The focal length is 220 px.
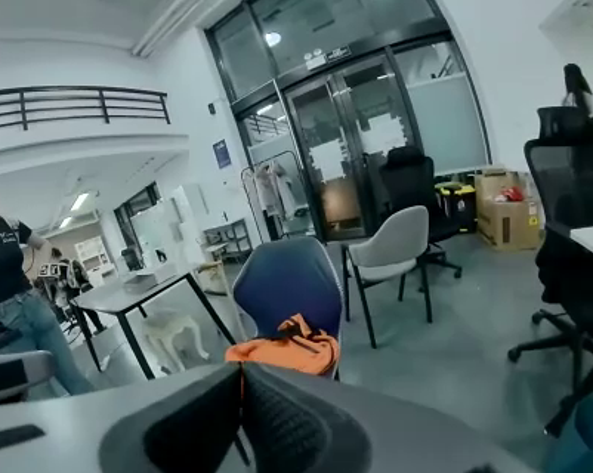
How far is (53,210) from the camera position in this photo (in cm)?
331.1

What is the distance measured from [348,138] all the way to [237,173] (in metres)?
1.853

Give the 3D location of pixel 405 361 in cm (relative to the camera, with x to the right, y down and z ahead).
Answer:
(63.8, 67.2, 112.8)

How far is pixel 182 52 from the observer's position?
10.930ft

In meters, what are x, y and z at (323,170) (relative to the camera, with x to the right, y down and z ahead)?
(0.423, -1.007, 3.461)

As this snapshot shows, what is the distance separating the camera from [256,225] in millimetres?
3819

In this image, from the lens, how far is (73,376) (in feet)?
1.997

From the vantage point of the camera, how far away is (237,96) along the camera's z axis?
3681mm

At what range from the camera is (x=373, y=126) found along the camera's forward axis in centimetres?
302.9

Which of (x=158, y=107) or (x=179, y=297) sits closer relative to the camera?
(x=179, y=297)

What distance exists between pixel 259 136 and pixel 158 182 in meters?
2.730

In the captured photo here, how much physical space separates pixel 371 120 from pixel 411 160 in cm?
131.6

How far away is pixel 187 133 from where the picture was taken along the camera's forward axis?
150.95 inches

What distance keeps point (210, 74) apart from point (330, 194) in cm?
294.8

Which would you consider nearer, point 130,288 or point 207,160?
point 130,288

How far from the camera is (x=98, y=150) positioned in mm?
2324

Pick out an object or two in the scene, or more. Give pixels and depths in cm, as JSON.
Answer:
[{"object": "bag", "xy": [283, 349], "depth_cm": 74.3}]

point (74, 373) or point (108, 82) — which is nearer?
point (74, 373)
